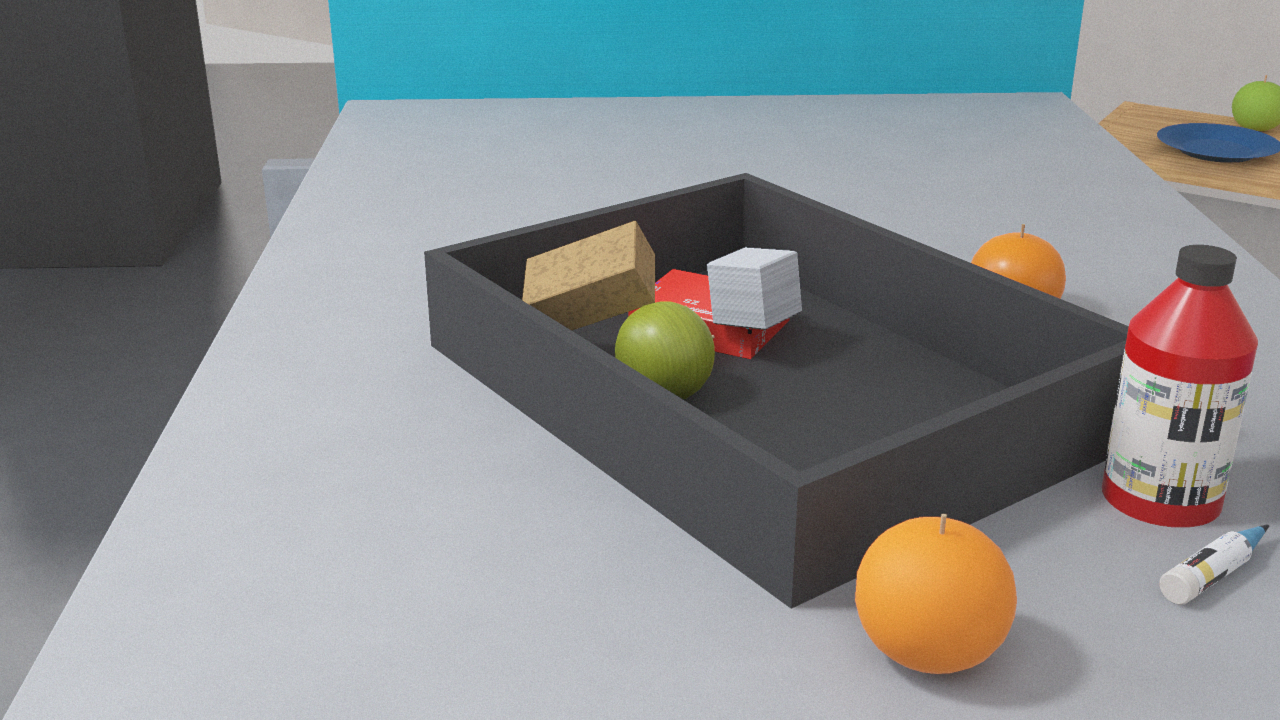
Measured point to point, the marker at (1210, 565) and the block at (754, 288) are 349 mm apart.
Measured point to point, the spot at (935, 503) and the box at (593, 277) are 277 mm apart.
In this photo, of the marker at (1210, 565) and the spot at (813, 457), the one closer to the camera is the marker at (1210, 565).
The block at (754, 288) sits 954 mm from the camera.
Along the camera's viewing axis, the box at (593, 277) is 918 mm out.
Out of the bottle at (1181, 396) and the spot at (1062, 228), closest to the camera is the bottle at (1181, 396).
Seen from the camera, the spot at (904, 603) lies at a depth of 654 mm.
